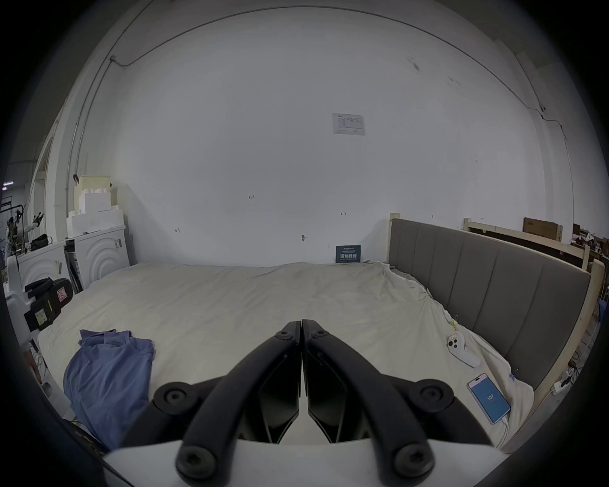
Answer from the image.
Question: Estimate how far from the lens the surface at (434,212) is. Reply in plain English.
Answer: The camera is separated from the surface at (434,212) by 116.4 centimeters.

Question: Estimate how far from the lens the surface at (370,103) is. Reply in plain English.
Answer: The camera is separated from the surface at (370,103) by 100.0 centimeters.

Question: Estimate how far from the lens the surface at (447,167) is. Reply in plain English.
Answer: The camera is separated from the surface at (447,167) by 108.4 centimeters.

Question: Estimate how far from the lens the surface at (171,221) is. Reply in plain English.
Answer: The camera is separated from the surface at (171,221) by 116.9 centimeters.

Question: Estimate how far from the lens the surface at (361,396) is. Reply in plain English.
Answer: The camera is separated from the surface at (361,396) by 4.3 centimeters.

